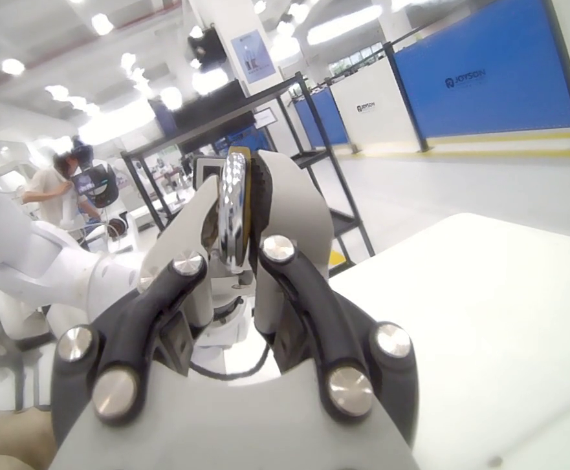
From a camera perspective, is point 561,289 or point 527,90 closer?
point 561,289

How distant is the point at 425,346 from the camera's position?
46.2 cm

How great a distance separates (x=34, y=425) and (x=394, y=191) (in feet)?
8.912

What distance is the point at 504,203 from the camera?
1901 mm

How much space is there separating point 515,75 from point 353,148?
2531mm

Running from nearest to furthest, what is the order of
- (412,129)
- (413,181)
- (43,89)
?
(413,181)
(412,129)
(43,89)

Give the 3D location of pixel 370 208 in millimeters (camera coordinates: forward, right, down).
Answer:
(2734, 720, -230)

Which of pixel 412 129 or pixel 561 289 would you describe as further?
pixel 412 129

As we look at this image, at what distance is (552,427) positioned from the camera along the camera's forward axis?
0.318 m

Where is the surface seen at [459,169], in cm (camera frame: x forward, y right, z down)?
(254.1, 137.5, -52.1)

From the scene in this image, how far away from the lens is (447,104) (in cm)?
272.3

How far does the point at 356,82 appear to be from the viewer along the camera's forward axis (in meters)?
3.635

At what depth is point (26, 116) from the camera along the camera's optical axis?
4531mm

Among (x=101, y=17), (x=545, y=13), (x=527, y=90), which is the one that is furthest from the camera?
(x=101, y=17)

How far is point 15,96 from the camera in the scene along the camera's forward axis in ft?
14.049

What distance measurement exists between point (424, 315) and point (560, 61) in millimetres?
2281

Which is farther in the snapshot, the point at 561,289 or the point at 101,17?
the point at 101,17

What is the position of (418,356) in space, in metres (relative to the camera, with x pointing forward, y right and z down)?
(0.453, 0.173, 0.156)

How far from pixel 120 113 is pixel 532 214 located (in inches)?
229.51

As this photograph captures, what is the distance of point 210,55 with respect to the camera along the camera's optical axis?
10.935ft

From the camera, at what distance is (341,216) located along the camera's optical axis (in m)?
1.599

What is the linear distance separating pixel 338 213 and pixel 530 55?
1.700 meters

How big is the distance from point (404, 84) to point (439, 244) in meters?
2.914
